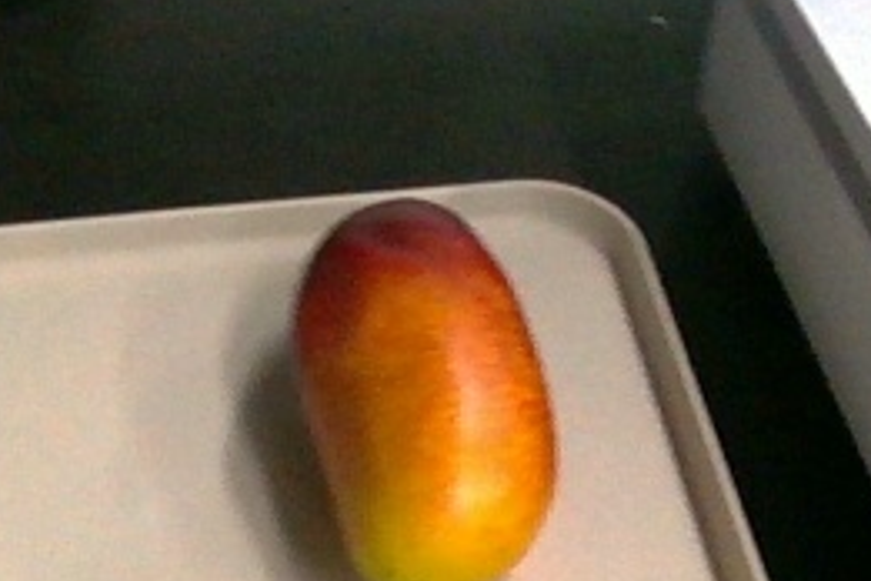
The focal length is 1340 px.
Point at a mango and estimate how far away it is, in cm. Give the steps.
Position in the image: (425, 395)
Opposite edges: (313, 431), (543, 362)
Size in pixels = sqrt((543 - 313)^2 + (431 - 362)^2) = 240 px
True size ≈ 5.8 cm
Distance = focal length * true size / size in pixels = 1340 * 5.8 / 240 = 32.4 cm
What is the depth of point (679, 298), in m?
0.403
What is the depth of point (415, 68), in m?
0.493
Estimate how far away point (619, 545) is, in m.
0.342
